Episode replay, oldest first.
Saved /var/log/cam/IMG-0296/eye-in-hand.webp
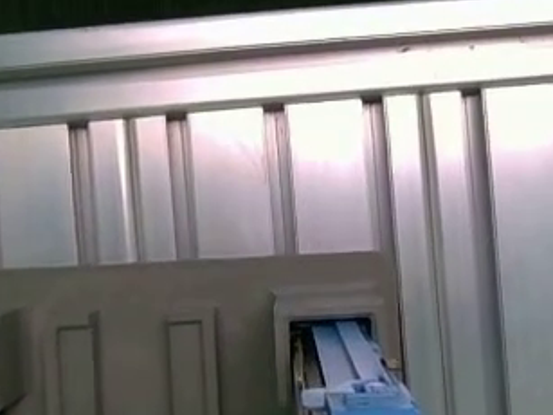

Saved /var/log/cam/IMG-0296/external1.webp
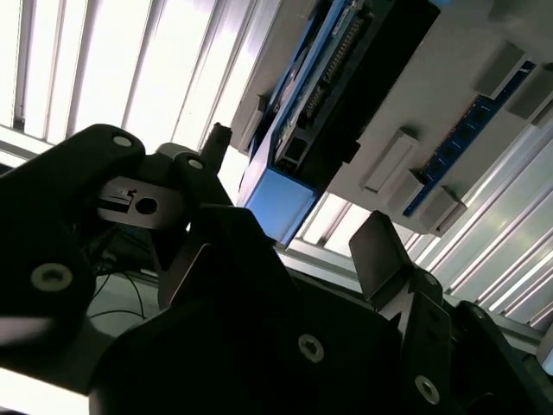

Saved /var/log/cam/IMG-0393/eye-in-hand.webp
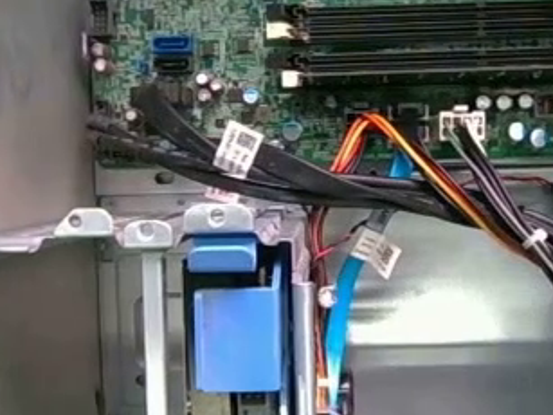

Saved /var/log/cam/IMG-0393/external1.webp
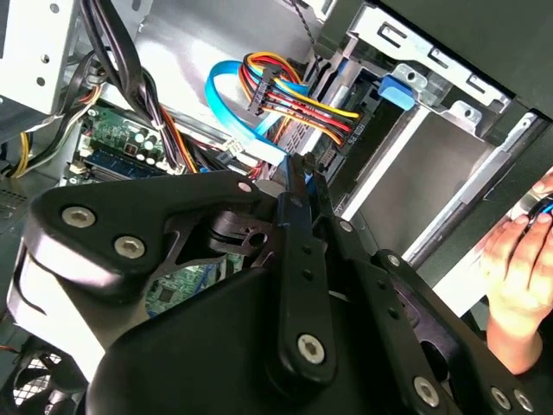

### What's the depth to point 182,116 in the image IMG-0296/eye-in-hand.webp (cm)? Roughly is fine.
29 cm

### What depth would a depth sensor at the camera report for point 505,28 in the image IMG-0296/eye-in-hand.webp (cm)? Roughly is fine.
28 cm

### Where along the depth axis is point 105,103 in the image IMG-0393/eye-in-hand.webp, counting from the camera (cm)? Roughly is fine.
31 cm

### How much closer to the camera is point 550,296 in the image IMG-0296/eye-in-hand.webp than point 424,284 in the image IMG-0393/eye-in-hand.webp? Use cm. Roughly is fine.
5 cm

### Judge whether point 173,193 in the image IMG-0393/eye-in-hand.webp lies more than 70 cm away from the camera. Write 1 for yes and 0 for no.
0

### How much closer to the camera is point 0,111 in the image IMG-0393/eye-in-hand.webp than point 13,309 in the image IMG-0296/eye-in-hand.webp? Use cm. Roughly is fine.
4 cm

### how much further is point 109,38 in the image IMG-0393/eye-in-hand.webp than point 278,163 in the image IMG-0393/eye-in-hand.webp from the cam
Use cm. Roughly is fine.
7 cm

